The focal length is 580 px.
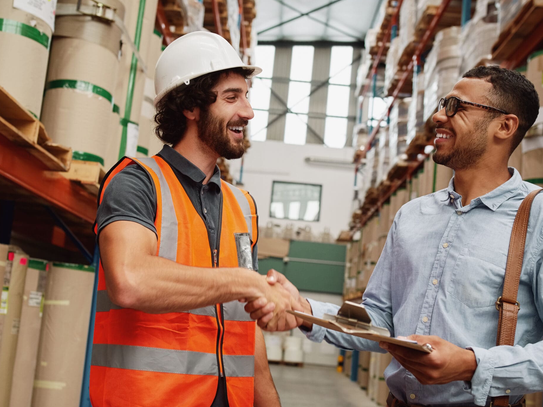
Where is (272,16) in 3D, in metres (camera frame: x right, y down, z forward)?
(0.04, -6.48, 20.29)

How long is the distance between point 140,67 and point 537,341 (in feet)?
11.7

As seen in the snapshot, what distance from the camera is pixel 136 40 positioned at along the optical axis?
14.4 ft

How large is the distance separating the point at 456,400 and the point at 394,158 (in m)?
7.09

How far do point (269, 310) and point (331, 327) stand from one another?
26 cm

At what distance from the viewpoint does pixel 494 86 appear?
1951 mm

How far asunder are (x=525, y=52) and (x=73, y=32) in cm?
345

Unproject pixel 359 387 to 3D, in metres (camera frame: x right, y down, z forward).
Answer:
(1.78, 3.72, 11.66)

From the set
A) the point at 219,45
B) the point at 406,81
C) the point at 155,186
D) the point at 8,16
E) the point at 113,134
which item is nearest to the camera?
the point at 155,186

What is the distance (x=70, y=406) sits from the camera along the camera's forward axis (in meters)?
3.60

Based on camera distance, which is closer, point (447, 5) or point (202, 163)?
point (202, 163)

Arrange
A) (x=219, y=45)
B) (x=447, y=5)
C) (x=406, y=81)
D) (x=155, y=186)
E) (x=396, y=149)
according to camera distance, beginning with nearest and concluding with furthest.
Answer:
1. (x=155, y=186)
2. (x=219, y=45)
3. (x=447, y=5)
4. (x=396, y=149)
5. (x=406, y=81)

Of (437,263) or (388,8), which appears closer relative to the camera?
(437,263)

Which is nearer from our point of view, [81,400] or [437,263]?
[437,263]

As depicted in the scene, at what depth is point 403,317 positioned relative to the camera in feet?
5.99

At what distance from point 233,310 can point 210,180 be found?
1.49ft

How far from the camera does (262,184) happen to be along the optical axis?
1946 centimetres

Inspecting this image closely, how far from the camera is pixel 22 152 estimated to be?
292cm

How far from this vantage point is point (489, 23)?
540cm

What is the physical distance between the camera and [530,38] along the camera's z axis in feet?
15.2

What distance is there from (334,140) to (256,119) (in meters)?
2.91

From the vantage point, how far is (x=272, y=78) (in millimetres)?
21326

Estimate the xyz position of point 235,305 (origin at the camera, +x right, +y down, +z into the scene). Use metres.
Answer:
(-0.12, 0.33, 1.83)
